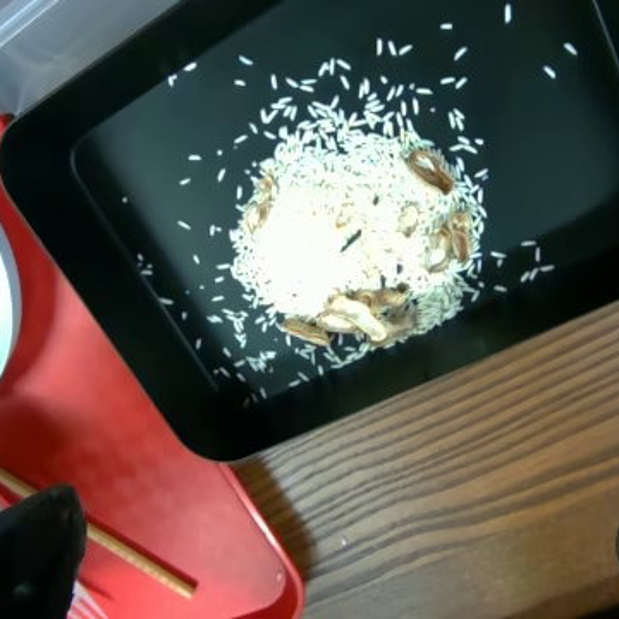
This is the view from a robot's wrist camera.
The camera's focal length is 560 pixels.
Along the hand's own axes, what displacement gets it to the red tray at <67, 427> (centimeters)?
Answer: Move 17.1 cm left, 13.3 cm down and 20.1 cm forward.
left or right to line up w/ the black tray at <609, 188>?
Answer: Right, I think.
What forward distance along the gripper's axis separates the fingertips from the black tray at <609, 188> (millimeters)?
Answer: The black tray at <609, 188> is 183 mm ahead.
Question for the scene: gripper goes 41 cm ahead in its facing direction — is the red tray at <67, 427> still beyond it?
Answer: No
